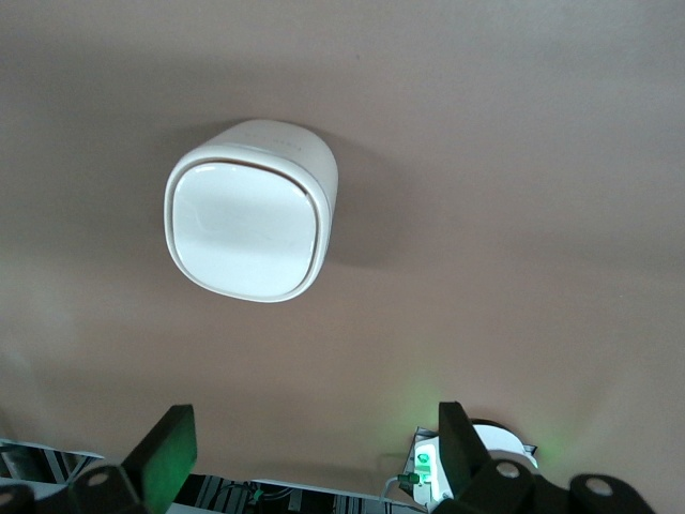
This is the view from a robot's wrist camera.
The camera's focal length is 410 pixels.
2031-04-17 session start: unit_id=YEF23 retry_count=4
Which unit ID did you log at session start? YEF23
How far is the lid @ (246, 235) from where the picture was taken? Report lengths in centimeters. Format: JSON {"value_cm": 31.9}
Camera-to-surface at (435, 246) range? Report lengths in centimeters. Format: JSON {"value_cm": 46.5}
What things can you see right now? White rounded container, white device with green lights, cables, gripper fingers
Estimate depth: the surface at (517, 285). Report lengths in centimeters. Format: JSON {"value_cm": 48.2}
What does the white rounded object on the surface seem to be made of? Plastic, by the look of it
Which lies at the greater depth: the surface at (148, 345) or the surface at (532, 170)? Format: JSON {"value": "surface at (148, 345)"}
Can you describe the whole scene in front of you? I'm looking down at a plain brownish-grey surface with a white, rounded container-like object standing on it. My dark gripper fingers show at the bottom edge. Near them are some cables and a white device with green lights.
